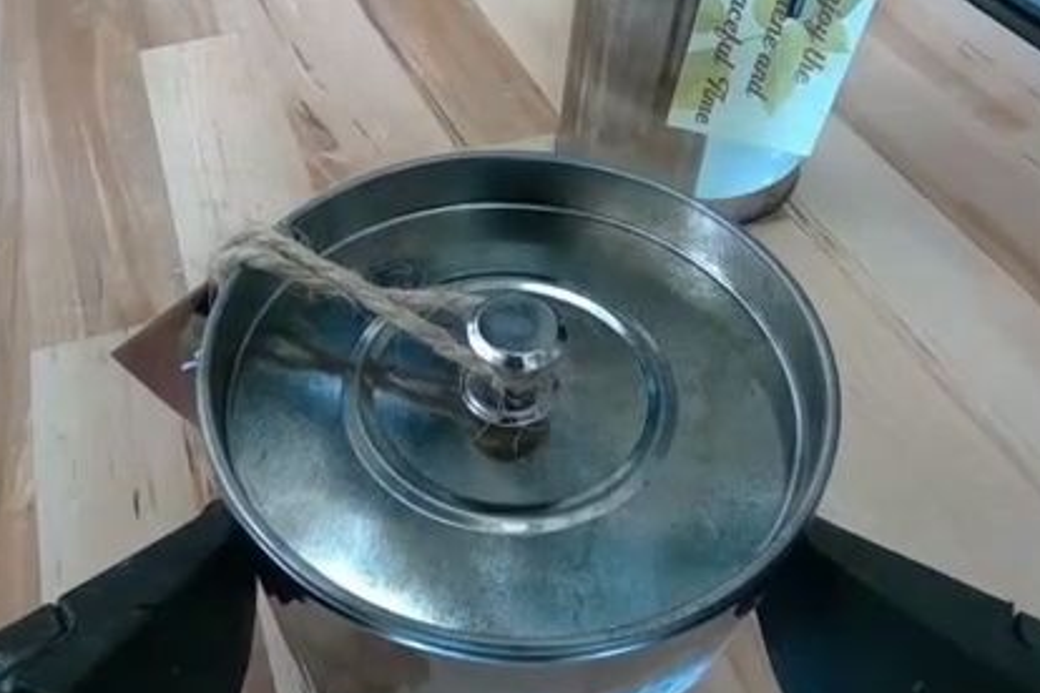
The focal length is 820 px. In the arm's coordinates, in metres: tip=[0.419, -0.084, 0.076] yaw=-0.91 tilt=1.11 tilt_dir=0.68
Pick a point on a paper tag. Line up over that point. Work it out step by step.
Paper tag: at (767, 59)
Going straight down, the gripper lands at: (509, 557)
Error right in the image ≈ 0.068 m
Error up in the image ≈ 0.130 m
Image right, in the arm's axes = (cos(yaw), sin(yaw)) = (cos(-0.91), sin(-0.91)) = (0.614, -0.790)
Image up, in the arm's axes = (-sin(yaw), cos(yaw)) = (0.790, 0.614)
Move = error right · image right + error up · image up = 0.068 · (0.614, -0.790) + 0.130 · (0.790, 0.614) = (0.144, 0.026) m
New position = tip + move = (0.419, -0.084) + (0.144, 0.026) = (0.563, -0.058) m
Distance to move = √(0.144² + 0.026²) = 0.146 m
Already lined up (within 0.02 m)? 0.146 ≥ 0.02, so no
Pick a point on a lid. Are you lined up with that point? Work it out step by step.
Lid: at (543, 521)
Going straight down, the gripper lands at: (509, 557)
Error right in the image ≈ 0.003 m
Error up in the image ≈ -0.007 m, after correcting for the viewing angle (in raw pixels, the point is above the landing spot)
Image right, in the arm's axes = (cos(yaw), sin(yaw)) = (cos(-0.91), sin(-0.91)) = (0.614, -0.790)
Image up, in the arm's axes = (-sin(yaw), cos(yaw)) = (0.790, 0.614)
Move = error right · image right + error up · image up = 0.003 · (0.614, -0.790) + (-0.007) · (0.790, 0.614) = (-0.004, -0.007) m
New position = tip + move = (0.419, -0.084) + (-0.004, -0.007) = (0.415, -0.091) m
Distance to move = √((-0.004)² + (-0.007)²) = 0.008 m
Lined up (within 0.02 m)? 0.008 < 0.02, so yes
